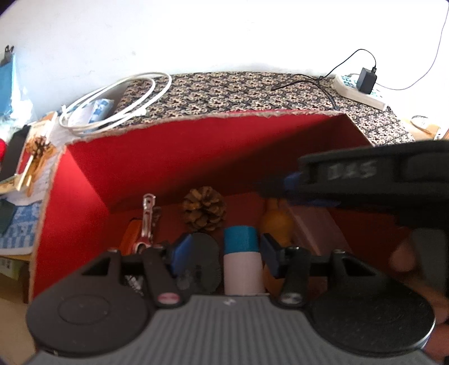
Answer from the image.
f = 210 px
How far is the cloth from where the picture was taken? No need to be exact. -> 0.43 meters
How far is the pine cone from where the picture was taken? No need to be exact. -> 0.22 meters
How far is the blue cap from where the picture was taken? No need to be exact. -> 0.21 meters
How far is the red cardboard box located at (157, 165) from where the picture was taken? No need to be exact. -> 0.19 meters
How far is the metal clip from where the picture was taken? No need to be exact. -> 0.21 meters
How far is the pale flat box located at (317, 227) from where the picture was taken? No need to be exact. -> 0.22 meters
